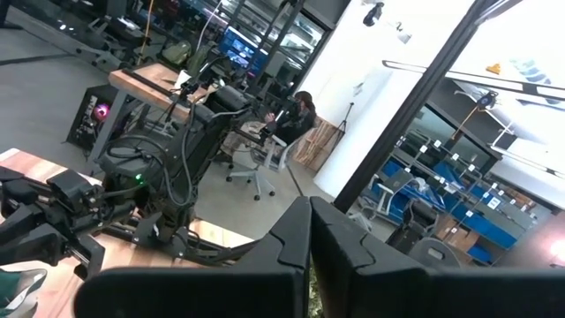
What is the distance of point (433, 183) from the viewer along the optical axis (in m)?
4.578

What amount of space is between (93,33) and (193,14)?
4.595 feet

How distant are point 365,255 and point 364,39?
4.934 metres

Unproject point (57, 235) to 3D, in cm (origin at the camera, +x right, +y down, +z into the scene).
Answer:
(-30.9, 10.1, 38.5)

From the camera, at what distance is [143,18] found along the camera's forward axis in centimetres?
379.0

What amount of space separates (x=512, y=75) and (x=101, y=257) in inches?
133.47

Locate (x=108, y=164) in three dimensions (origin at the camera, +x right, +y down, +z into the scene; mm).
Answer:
(-292, 5, 470)

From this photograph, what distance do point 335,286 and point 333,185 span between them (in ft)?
14.817

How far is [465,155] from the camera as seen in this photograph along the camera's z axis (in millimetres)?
4531

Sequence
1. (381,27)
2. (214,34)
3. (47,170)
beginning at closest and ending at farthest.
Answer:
(47,170) → (214,34) → (381,27)

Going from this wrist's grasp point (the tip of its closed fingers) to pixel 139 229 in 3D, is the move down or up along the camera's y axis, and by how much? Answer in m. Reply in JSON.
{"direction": "down", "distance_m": 0.155}

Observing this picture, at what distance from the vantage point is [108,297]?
1.37 inches

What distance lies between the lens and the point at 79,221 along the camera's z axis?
415mm

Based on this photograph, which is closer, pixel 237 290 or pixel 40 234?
pixel 237 290

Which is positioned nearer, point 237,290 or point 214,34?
point 237,290

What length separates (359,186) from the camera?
2.468 ft

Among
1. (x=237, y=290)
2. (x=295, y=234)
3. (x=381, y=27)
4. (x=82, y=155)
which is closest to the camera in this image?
(x=237, y=290)

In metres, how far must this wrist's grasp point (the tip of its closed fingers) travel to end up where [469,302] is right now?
0.075

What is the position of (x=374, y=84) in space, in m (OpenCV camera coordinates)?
(1.438, -1.226, 4.529)

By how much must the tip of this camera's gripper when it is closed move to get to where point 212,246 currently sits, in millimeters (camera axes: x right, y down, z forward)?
(-222, 232, 732)

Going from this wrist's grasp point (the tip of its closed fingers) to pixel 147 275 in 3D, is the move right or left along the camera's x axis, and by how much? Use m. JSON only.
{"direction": "left", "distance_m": 0.027}

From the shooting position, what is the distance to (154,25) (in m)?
3.793

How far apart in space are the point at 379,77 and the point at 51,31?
4639 mm

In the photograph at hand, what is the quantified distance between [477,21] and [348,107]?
4.135 m

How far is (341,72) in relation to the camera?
4550 mm

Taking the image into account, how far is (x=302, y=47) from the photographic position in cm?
442.8

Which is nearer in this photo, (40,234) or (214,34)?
(40,234)
